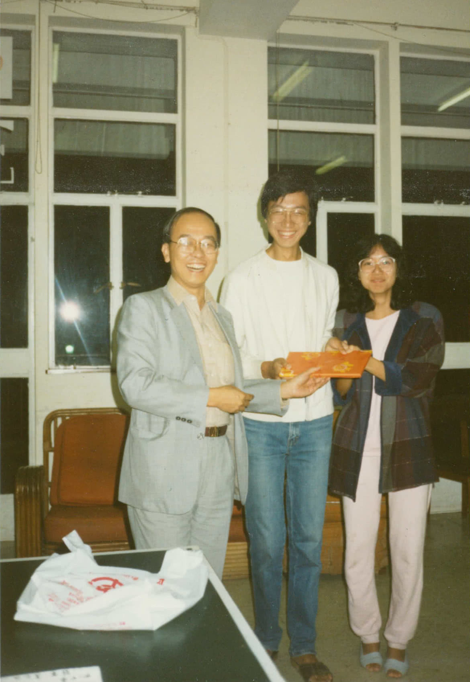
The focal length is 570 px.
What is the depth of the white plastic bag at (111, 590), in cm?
96.5
